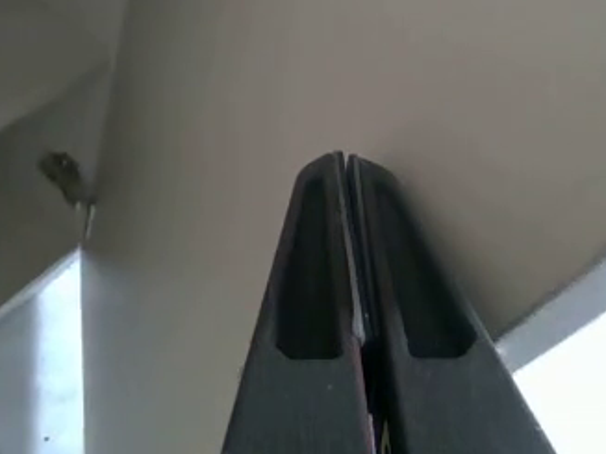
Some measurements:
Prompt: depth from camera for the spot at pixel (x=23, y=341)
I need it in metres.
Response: Roughly 0.709 metres.

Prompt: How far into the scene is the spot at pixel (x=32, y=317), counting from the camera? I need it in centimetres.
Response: Maybe 72.6 centimetres.

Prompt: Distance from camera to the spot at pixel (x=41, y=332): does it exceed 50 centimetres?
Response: yes

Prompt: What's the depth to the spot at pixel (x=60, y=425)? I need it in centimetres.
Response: Maybe 68.6 centimetres.

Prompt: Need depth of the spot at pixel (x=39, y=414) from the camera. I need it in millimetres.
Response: Maybe 683 millimetres.

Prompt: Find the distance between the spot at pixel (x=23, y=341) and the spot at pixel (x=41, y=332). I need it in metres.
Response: Approximately 0.023 metres.

